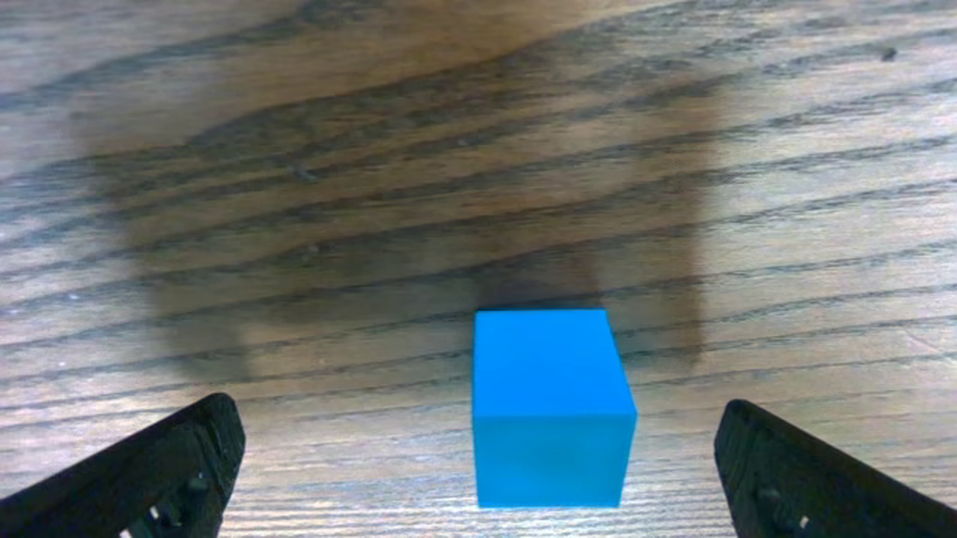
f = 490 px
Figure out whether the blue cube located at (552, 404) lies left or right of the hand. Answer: Right, I think.
